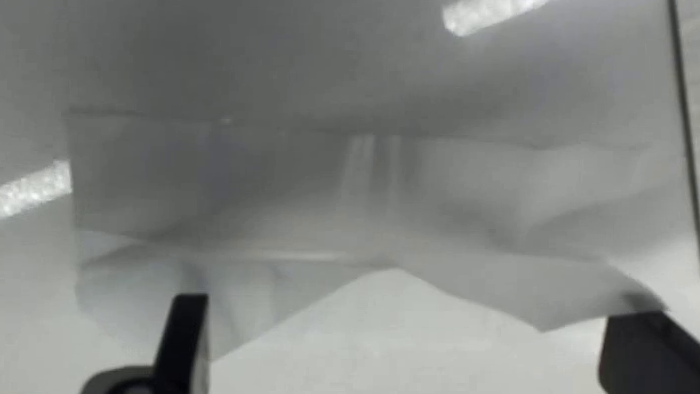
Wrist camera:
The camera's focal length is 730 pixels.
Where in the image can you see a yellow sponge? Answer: No yellow sponge visible
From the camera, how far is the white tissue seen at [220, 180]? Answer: 6 inches
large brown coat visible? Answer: Nope
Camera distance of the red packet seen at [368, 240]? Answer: Not in frame
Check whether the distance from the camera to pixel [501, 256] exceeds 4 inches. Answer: Yep
